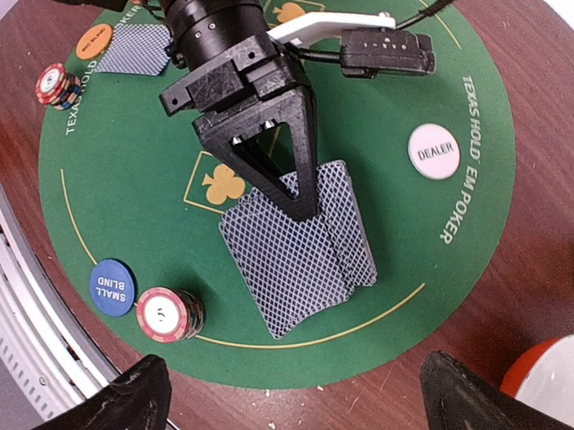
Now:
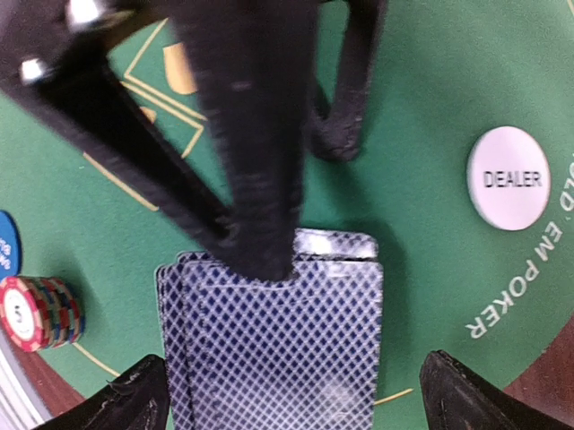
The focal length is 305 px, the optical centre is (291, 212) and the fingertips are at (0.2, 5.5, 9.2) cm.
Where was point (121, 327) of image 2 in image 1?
[237, 303]
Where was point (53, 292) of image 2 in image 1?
[184, 294]
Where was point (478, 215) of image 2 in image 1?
[421, 175]
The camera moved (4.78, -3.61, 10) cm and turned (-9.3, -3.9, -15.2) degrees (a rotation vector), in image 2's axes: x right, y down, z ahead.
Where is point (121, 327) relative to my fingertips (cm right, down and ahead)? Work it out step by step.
Match in image 1: (237, 303)
Lens distortion: too large to triangulate
Estimated depth ≈ 12.9 cm
Right of the camera ≈ -8.5 cm
Down from the camera ≈ 5.8 cm
From the fingertips = (right, down, depth) - fingertips = (-8.5, 5.8, 12.9) - (0.2, 5.5, 9.2) = (-8.7, 0.3, 3.7) cm
Would closing now pinch that exact spot? no
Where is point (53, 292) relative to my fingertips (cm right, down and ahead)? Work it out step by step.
Match in image 1: (184, 294)
Lens distortion: too large to triangulate
Estimated depth ≈ 11.7 cm
Right of the camera ≈ -12.0 cm
Down from the camera ≈ 4.0 cm
From the fingertips = (right, down, depth) - fingertips = (-12.0, 4.0, 11.7) - (0.2, 5.5, 9.2) = (-12.2, -1.5, 2.5) cm
Would closing now pinch that exact spot? no
